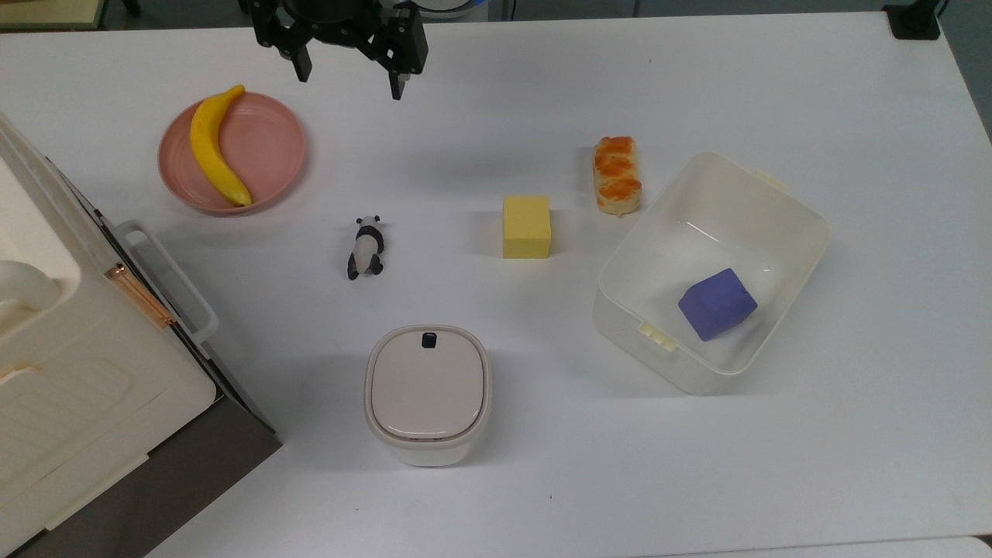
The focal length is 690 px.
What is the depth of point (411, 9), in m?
0.579
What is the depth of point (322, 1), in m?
0.531
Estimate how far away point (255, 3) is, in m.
0.581
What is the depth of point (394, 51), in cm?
62.9
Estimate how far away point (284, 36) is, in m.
0.628
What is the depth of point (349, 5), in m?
0.545
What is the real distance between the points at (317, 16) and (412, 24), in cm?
8.1
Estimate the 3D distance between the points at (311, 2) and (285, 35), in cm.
10.8
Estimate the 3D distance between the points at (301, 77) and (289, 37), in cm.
5.4
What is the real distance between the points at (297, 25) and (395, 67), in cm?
9.3
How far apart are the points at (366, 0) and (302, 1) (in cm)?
5.1
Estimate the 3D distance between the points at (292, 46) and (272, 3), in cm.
4.2
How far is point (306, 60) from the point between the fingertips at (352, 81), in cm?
4.7
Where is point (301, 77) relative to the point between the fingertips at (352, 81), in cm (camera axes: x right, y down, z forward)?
-4.8, -0.2, -0.6
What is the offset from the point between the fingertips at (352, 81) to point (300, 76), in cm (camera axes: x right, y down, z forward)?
-4.8, -0.3, -0.9
